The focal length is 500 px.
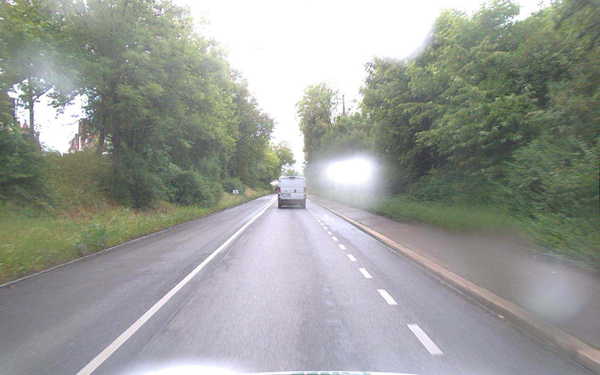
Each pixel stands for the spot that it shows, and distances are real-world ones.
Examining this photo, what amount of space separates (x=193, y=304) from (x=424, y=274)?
13.9 feet

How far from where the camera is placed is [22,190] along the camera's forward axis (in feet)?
46.2

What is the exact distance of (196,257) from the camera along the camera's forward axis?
36.9ft

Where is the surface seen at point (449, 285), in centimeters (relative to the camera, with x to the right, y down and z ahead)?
(228, 152, 795)

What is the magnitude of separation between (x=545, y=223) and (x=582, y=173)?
1106mm

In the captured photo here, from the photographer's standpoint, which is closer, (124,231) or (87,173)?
(124,231)

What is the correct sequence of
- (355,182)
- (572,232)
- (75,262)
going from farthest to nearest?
(355,182)
(75,262)
(572,232)

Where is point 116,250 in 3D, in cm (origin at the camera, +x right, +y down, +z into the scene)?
(-516, 173, 1383)

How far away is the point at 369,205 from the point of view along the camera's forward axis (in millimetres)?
26059

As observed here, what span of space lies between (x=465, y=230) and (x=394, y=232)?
8.47 feet

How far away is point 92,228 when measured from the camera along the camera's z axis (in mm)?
15132

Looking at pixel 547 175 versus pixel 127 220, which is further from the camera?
pixel 127 220

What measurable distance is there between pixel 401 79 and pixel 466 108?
9239 mm

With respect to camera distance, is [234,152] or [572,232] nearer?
[572,232]

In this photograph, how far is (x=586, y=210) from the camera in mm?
8666

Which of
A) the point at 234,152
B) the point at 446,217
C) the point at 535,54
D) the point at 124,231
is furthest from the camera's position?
the point at 234,152

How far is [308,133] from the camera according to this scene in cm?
7004

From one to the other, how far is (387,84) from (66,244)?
1212cm

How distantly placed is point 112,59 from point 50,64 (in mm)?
2211

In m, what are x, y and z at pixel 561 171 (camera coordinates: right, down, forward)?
(5.04, -0.25, 9.92)

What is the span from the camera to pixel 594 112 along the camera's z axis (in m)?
9.84

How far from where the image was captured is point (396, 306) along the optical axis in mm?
6491

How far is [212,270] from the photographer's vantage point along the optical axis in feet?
30.1
